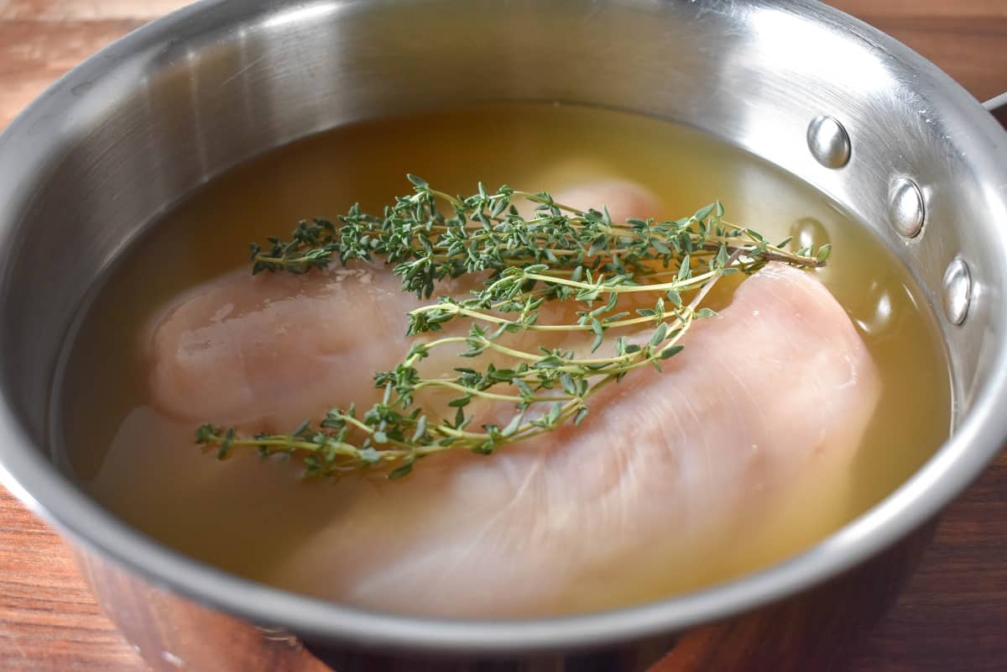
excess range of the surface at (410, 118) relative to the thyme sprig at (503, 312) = 9.0 cm.
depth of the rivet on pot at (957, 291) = 36.9 cm.
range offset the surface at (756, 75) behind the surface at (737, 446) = 8.6 cm.
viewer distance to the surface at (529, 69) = 44.3 cm.
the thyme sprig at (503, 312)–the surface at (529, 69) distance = 11.4 cm.
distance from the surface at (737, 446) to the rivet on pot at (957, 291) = 7.3 cm.
